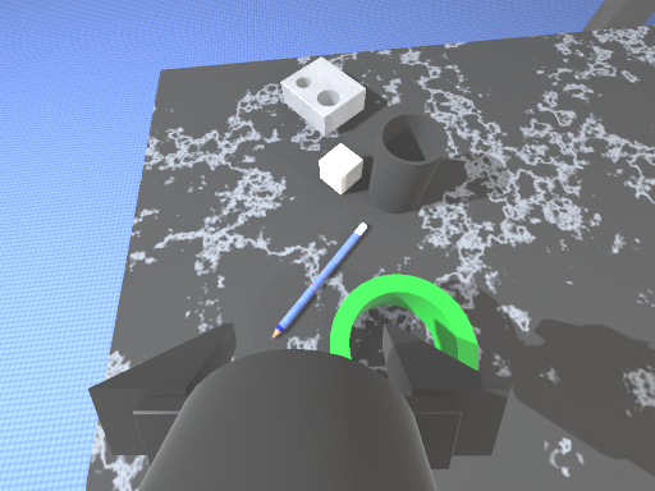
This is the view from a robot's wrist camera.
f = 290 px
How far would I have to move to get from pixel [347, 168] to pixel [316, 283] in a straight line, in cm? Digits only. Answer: 11.6
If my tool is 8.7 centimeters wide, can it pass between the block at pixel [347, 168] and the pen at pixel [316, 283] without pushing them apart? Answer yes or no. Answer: no
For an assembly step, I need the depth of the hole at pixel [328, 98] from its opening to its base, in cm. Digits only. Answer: 1.7
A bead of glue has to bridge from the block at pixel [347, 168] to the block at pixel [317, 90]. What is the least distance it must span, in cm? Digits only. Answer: 4.1
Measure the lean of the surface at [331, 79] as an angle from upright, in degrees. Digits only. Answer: 90
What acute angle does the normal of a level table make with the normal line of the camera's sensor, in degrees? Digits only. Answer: 23
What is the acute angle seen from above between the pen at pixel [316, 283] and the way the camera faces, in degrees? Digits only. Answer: 41
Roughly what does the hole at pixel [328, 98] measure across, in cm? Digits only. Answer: 2.6
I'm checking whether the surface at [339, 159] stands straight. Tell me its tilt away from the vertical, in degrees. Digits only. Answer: 90
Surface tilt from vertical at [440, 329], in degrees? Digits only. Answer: 0
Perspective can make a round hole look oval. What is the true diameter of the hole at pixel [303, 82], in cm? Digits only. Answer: 1.8
